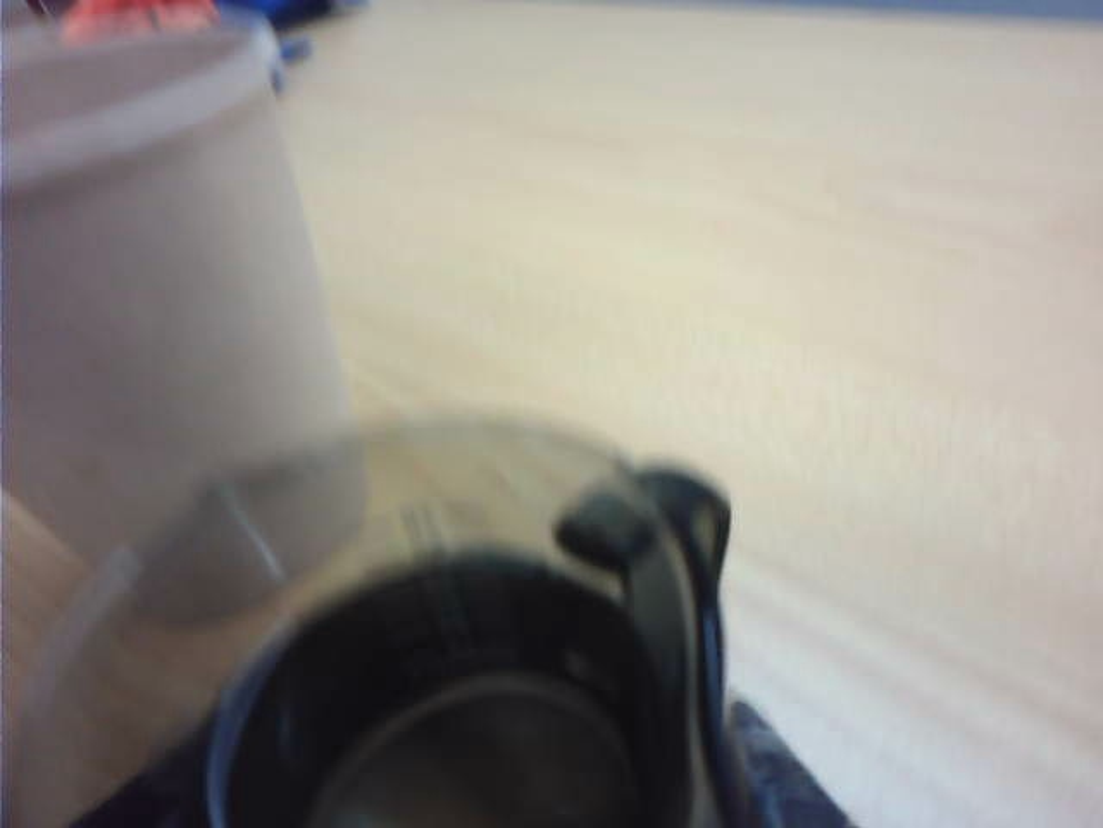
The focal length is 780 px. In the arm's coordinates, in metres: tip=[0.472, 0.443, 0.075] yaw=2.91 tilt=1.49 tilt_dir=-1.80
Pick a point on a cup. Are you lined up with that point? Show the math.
Cup: at (474, 675)
Going straight down, the gripper lands: below the image
Error right in the image ≈ -0.011 m
Error up in the image ≈ 0.031 m
Image right, in the arm's axes = (cos(yaw), sin(yaw)) = (cos(2.91), sin(2.91)) = (-0.973, 0.230)
Image up, in the arm's axes = (-sin(yaw), cos(yaw)) = (-0.230, -0.973)
Move = error right × image right + error up × image up = -0.011 × (-0.973, 0.230) + 0.031 × (-0.230, -0.973) = (0.004, -0.033) m
Target = tip + move = (0.472, 0.443) + (0.004, -0.033) = (0.476, 0.410) m
Distance to move = √(0.004² + (-0.033)²) = 0.033 m
Lined up (within 0.02 m)? 0.033 ≥ 0.02, so no
